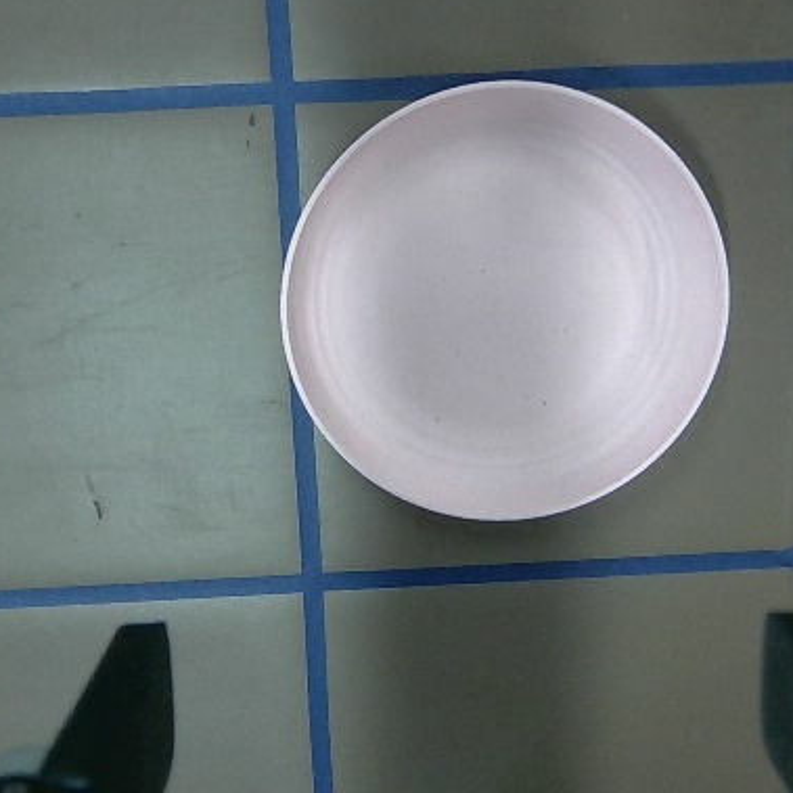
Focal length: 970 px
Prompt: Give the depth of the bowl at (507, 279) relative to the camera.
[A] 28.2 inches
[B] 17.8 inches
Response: B

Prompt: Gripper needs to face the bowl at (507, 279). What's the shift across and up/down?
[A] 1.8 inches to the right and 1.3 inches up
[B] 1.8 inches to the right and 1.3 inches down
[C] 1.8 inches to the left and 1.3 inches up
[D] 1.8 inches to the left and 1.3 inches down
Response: A

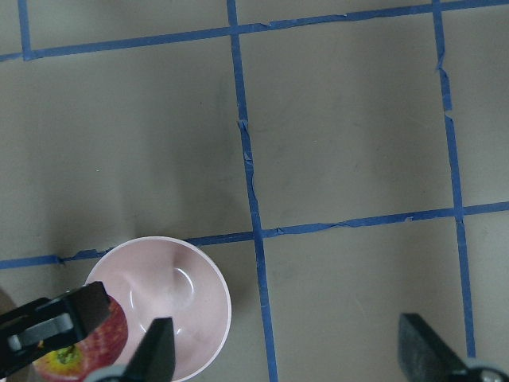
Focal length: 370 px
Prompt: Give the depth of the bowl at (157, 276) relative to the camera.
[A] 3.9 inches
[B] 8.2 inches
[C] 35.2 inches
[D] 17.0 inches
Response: D

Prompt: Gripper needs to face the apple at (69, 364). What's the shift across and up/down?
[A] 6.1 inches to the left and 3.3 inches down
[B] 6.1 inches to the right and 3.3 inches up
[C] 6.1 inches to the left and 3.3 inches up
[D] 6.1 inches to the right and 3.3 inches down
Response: A

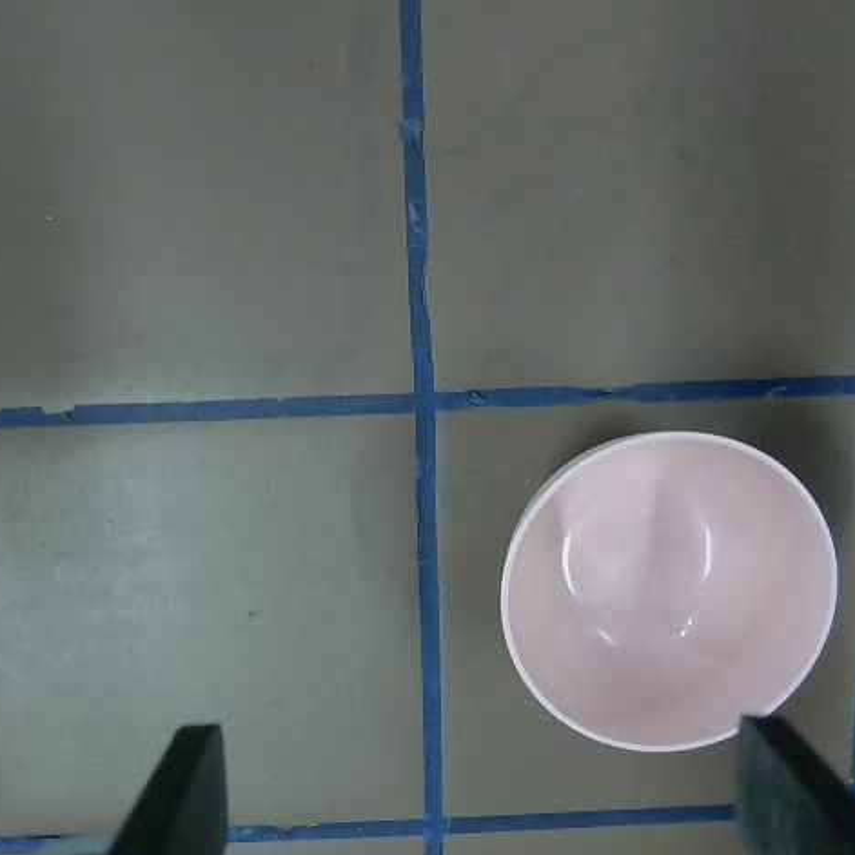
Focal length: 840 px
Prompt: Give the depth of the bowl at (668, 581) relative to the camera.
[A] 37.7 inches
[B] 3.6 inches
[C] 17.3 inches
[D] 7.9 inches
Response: C

